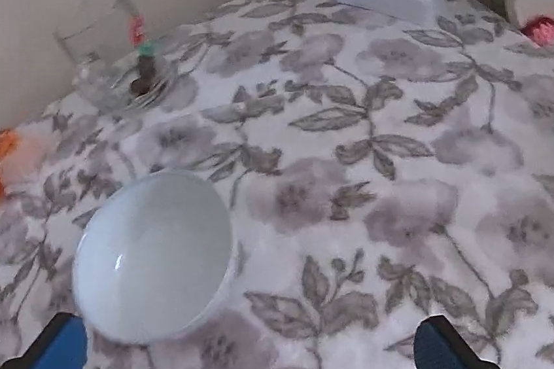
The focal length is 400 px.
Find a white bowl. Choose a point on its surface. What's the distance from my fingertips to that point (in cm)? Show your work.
Where the fingertips would meet: pixel (249, 309), depth ≈ 12.9 cm
White bowl: pixel (154, 256), depth ≈ 27.0 cm
Ahead = object depth - fingertip depth = 27.0 - 12.9 = 14.1 cm
Right of the fingertips ≈ -6.5 cm
Down from the fingertips ≈ 0.3 cm
Distance = √(ahead² + right² + down²) = √(14.1² + (-6.5)² + 0.3²) = 15.5 cm
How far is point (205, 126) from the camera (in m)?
0.351
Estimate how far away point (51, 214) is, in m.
0.365
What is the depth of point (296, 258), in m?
0.259
